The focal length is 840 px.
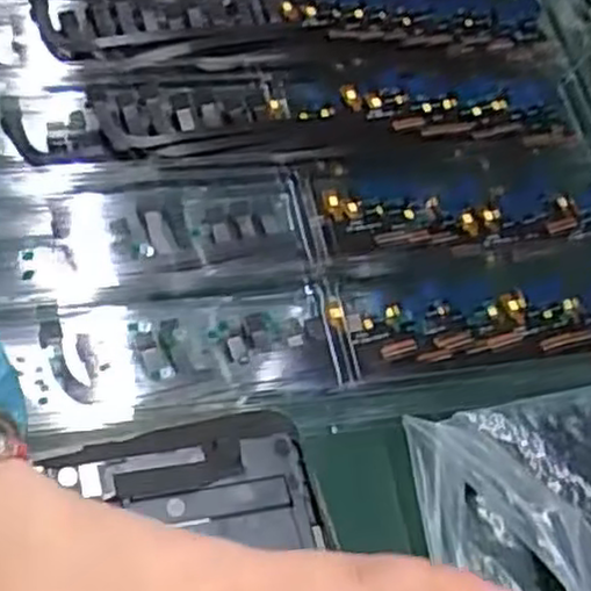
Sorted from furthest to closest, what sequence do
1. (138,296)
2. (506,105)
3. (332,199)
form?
1. (506,105)
2. (332,199)
3. (138,296)

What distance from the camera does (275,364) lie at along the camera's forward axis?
0.26 m

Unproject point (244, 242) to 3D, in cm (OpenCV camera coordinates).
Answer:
(-1.7, -1.7, 27.8)

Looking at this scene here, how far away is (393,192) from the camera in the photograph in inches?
11.89

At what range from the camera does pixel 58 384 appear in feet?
0.79

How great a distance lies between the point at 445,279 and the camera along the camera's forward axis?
29.2cm

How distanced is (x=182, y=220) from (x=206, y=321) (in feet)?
0.13

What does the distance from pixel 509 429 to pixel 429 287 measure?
0.176 ft

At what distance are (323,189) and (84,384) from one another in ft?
0.35

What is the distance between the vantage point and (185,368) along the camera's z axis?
0.828 feet

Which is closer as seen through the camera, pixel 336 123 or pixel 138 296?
pixel 138 296

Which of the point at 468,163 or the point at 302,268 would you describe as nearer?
the point at 302,268

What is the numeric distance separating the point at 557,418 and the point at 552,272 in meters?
0.06

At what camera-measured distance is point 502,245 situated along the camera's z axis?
30.7 centimetres

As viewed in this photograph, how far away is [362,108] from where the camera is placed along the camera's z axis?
1.018 ft

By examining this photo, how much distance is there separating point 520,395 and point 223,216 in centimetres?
11.0

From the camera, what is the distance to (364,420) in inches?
10.22

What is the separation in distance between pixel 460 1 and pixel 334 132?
3.22 inches

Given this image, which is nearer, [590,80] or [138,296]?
[138,296]

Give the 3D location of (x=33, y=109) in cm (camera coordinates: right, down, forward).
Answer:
(-9.0, -6.4, 28.6)

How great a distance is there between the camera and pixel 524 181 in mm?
317

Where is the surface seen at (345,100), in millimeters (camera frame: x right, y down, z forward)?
(16, -68, 310)

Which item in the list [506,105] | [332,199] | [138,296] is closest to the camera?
[138,296]
